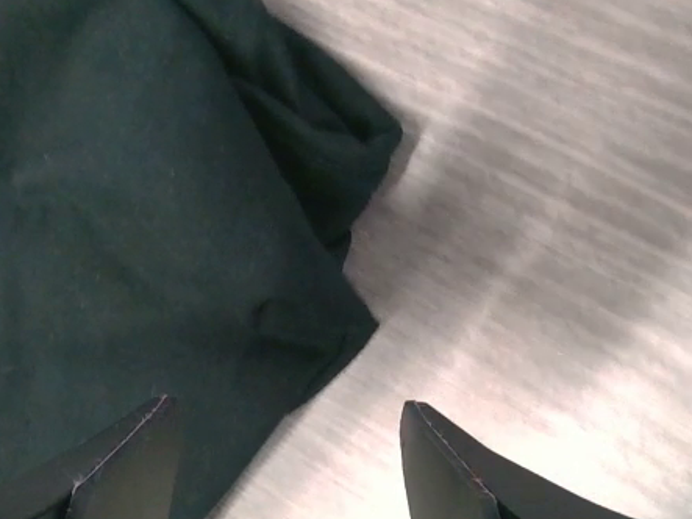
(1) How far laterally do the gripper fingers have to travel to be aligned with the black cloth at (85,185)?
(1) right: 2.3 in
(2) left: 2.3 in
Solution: (2) left: 2.3 in
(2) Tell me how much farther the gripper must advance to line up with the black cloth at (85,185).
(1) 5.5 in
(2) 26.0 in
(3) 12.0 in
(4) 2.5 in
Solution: (4) 2.5 in
